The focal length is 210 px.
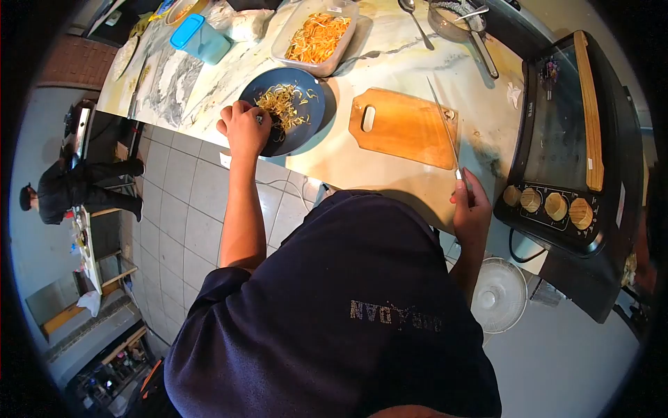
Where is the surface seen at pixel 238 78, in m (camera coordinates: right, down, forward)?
(-0.249, -0.344, 0.414)

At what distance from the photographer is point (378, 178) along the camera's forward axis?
443 mm

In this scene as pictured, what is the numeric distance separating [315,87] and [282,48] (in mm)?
151

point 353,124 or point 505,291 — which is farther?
point 505,291

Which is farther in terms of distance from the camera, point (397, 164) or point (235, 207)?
point (397, 164)

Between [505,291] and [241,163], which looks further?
[505,291]

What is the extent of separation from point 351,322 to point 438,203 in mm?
363

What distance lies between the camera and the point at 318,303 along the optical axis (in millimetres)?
170

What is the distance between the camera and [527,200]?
0.280 meters

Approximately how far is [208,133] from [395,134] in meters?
0.455

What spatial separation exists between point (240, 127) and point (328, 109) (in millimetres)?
190

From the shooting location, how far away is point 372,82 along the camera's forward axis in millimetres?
396

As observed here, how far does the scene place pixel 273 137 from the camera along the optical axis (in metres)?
0.425

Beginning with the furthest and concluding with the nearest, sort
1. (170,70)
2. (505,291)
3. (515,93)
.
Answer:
(505,291) > (170,70) > (515,93)

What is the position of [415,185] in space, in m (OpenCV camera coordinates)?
(0.169, -0.064, 0.436)

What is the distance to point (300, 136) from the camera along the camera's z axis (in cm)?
41.6

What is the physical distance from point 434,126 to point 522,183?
0.776ft

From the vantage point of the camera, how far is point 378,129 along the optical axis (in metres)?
0.405

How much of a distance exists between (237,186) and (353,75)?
0.335 m

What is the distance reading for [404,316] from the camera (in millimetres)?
175

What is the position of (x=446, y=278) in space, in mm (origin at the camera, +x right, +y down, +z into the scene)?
(167, 96, 287)

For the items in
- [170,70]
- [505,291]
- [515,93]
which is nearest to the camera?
[515,93]

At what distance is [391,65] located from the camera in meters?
0.383
